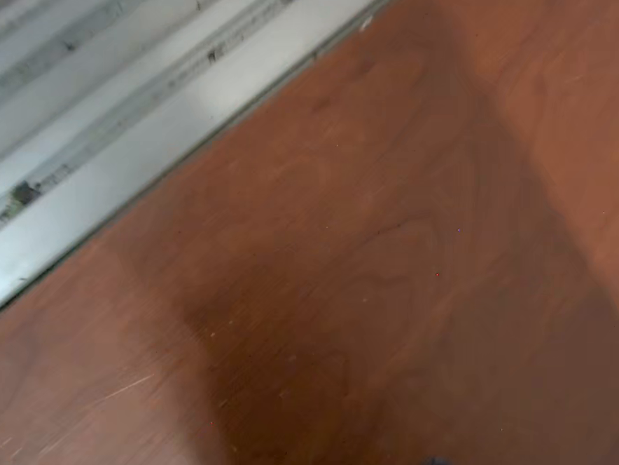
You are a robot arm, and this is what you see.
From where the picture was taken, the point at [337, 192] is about 22.1 centimetres away.
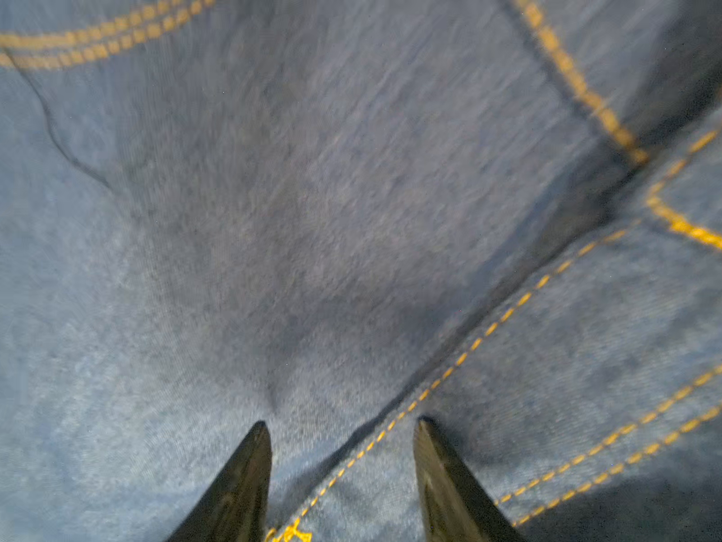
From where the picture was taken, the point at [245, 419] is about 11.0 centimetres away.
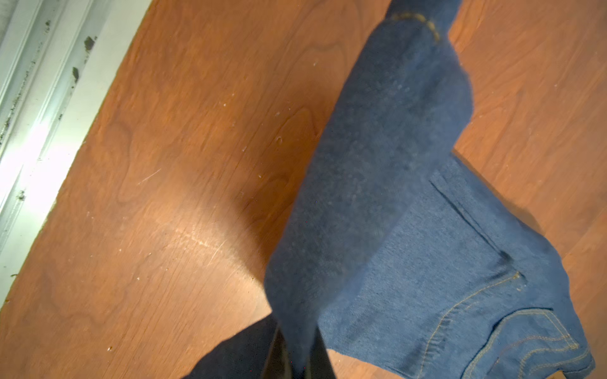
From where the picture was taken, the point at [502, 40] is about 18.4 centimetres away.
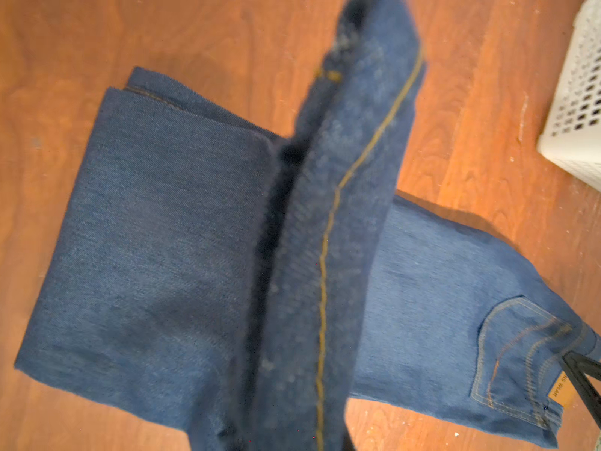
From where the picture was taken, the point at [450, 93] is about 29.2 centimetres away.
